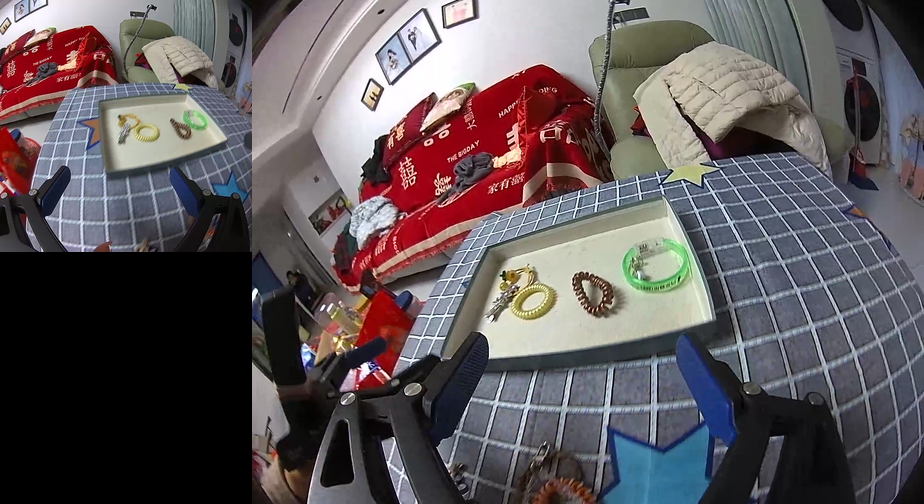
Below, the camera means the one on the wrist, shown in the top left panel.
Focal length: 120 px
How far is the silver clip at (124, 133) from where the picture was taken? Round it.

About 26 cm from the camera.

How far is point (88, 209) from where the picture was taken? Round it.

About 15 cm from the camera.

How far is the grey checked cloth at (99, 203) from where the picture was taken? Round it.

About 16 cm from the camera.

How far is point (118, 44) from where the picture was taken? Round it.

About 135 cm from the camera.

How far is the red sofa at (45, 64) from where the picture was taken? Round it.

About 99 cm from the camera.

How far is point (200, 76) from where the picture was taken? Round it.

About 67 cm from the camera.

